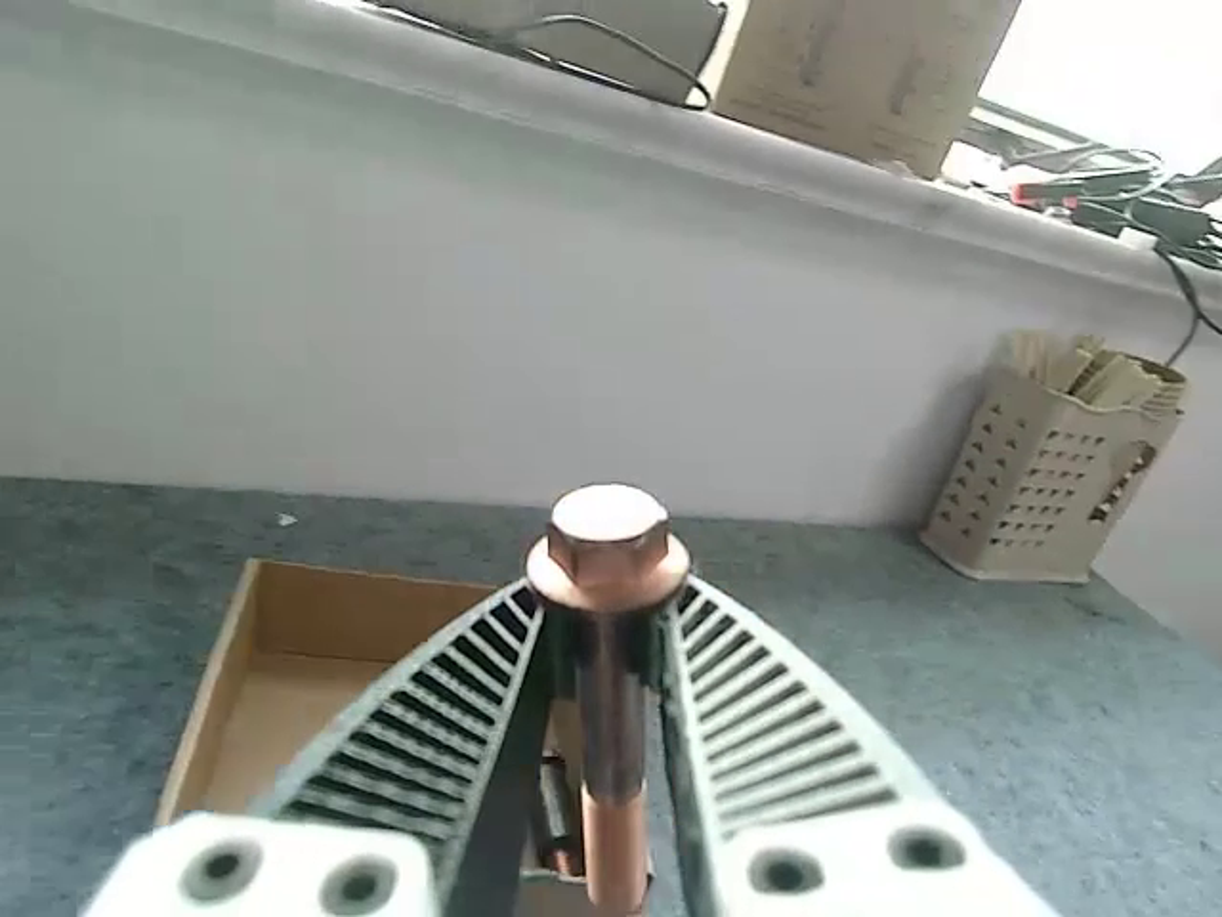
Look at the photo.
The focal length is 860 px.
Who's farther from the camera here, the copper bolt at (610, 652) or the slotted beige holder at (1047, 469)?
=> The slotted beige holder.
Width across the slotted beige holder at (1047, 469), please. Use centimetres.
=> 13.3 cm.
